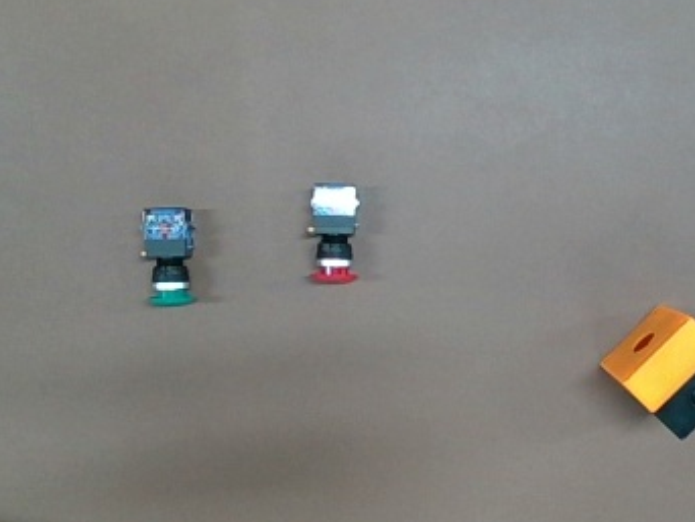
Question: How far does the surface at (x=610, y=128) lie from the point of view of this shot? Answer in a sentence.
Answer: The depth is 63.2 cm.

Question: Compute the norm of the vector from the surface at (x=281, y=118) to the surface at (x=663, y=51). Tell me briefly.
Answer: Somewhere around 31.3 cm.

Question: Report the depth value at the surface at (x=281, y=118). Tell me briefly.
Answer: Looks like 65.1 cm.

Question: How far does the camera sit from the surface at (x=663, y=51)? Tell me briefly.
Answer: Somewhere near 62.5 cm.

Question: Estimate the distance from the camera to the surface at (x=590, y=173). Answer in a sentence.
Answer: Its depth is about 63.6 cm.

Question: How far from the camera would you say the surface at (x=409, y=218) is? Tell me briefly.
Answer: Roughly 65.0 cm.

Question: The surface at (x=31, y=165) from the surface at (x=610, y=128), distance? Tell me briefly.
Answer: Approximately 47.7 cm.

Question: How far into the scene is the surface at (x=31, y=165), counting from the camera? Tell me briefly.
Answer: About 66.9 cm.

